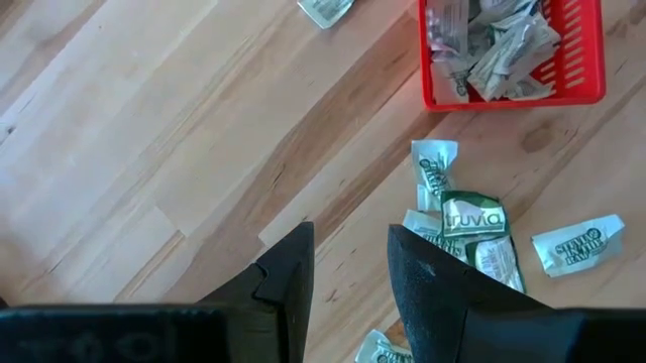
Query: Could a parallel gripper set to 0.06 m close around the green-labelled packet located at (474, 216)? Write 1 for yes and 0 for no.
Result: 1
Query: How far away does the pale packet located at (425, 225) sit from the point where this was shot? A rough figure will do. Answer in a sentence.
Result: It's 0.27 m away.
